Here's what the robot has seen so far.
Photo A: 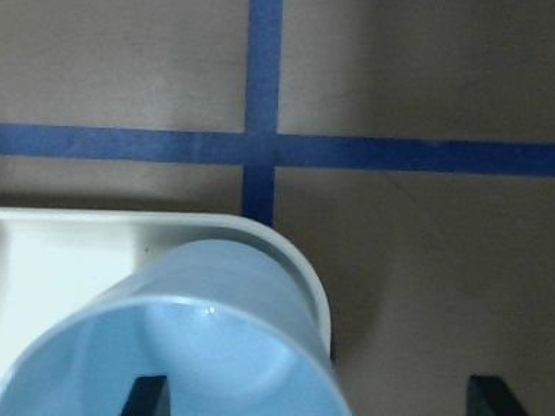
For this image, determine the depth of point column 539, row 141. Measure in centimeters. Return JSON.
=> {"answer_cm": 20.2}
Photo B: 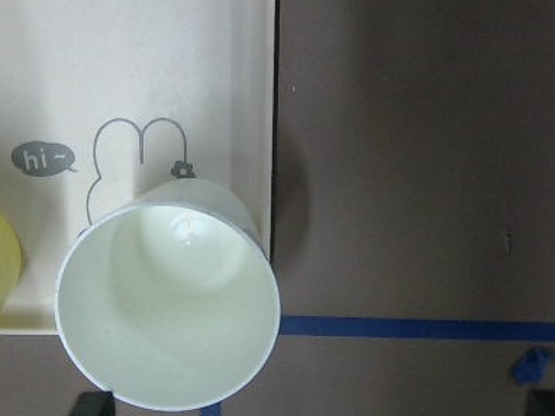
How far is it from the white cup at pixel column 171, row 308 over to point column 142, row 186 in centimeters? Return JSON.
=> {"answer_cm": 5.6}
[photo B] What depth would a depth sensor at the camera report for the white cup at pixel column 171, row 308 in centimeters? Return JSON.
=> {"answer_cm": 30.2}
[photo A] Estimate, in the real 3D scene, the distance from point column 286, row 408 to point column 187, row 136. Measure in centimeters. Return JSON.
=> {"answer_cm": 8.5}
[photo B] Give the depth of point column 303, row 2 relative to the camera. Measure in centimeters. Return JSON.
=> {"answer_cm": 28.8}
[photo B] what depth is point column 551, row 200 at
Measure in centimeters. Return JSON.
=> {"answer_cm": 31.2}
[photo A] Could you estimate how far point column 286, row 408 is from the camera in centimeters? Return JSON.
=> {"answer_cm": 20.0}
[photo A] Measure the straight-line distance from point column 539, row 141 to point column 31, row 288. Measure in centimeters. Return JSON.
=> {"answer_cm": 16.3}
